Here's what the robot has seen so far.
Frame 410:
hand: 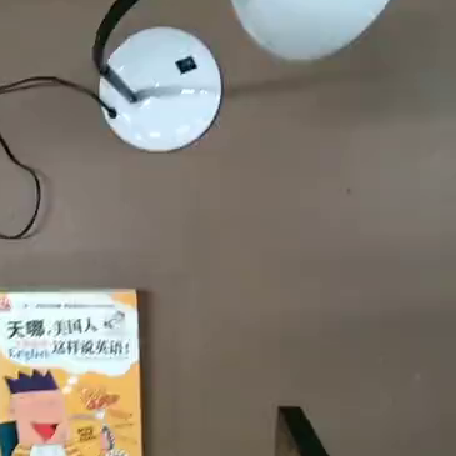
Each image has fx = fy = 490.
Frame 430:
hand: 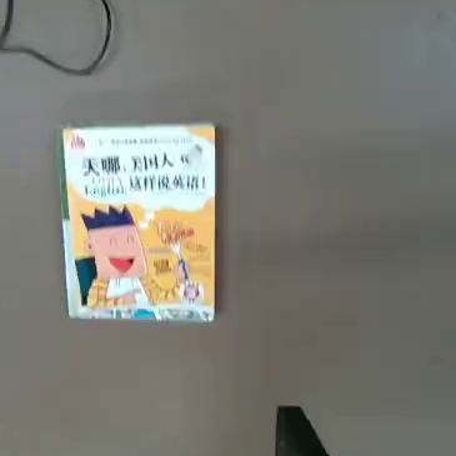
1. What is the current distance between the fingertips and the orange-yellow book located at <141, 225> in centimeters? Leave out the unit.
44.1
